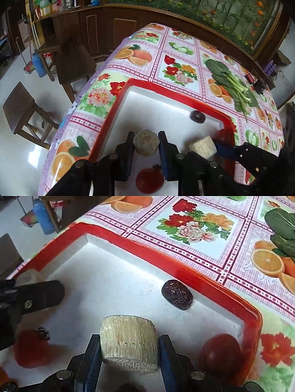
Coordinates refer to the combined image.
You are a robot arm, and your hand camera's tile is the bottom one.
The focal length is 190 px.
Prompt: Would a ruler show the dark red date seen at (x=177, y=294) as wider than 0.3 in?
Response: Yes

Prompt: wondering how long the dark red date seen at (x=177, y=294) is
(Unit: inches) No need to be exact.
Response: 1 in

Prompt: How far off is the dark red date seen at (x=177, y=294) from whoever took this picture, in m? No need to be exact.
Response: 0.14 m

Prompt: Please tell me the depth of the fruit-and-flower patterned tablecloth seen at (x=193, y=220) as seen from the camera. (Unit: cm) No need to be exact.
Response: 22 cm

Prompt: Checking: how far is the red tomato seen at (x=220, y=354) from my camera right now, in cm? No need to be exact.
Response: 10 cm

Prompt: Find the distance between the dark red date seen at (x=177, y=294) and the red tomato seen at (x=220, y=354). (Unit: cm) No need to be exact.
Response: 6 cm

